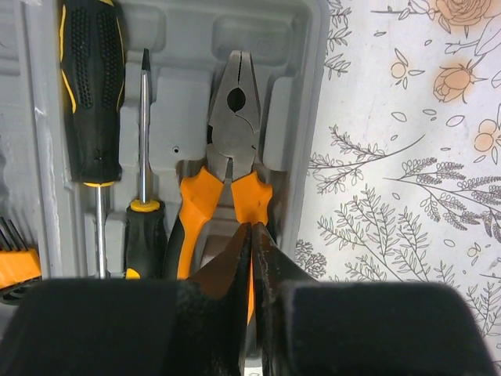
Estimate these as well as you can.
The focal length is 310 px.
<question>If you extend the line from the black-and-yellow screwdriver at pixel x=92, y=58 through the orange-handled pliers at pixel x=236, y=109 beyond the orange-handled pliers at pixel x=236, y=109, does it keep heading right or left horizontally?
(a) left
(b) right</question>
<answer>b</answer>
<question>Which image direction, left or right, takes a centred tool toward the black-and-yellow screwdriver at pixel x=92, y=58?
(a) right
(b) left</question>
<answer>b</answer>
